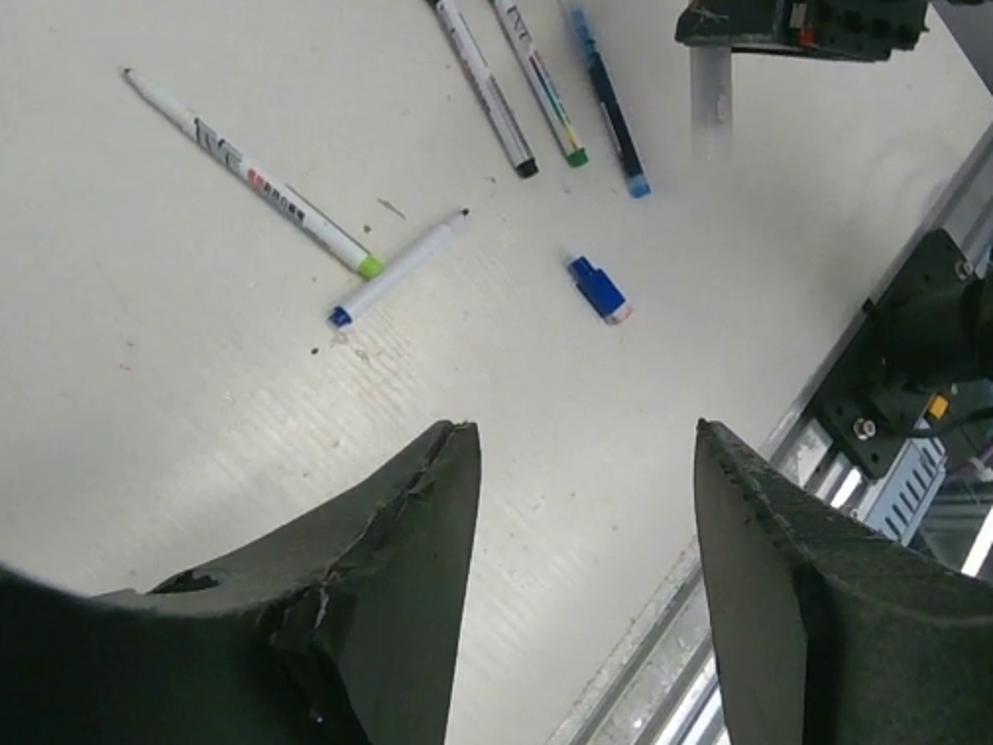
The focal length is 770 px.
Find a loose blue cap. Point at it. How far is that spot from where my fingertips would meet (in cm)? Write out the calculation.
Where the fingertips would meet: pixel (585, 437), depth ≈ 14.9 cm
Loose blue cap: pixel (596, 287), depth ≈ 40.3 cm
Forward = object depth − fingertip depth = 40.3 − 14.9 = 25.4 cm
Right of the fingertips ≈ 0.6 cm
Down from the fingertips ≈ -4.7 cm
Distance = √(forward² + right² + down²) = √(25.4² + 0.6² + (-4.7)²) = 25.8 cm
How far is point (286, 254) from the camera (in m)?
0.339
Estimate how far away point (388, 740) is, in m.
0.085
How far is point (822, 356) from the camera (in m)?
0.487
